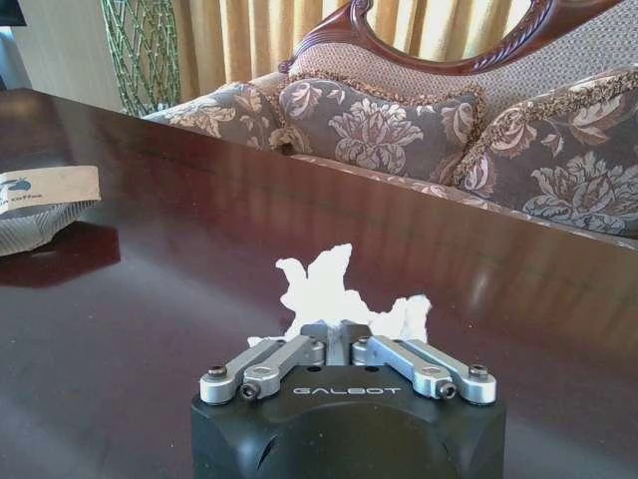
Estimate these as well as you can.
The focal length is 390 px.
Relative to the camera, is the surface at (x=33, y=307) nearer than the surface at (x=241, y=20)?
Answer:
yes
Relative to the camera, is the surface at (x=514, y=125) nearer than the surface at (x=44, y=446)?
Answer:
no
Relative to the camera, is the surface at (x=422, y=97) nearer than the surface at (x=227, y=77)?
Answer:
yes
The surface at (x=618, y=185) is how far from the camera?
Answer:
The surface at (x=618, y=185) sits about 101.0 cm away.
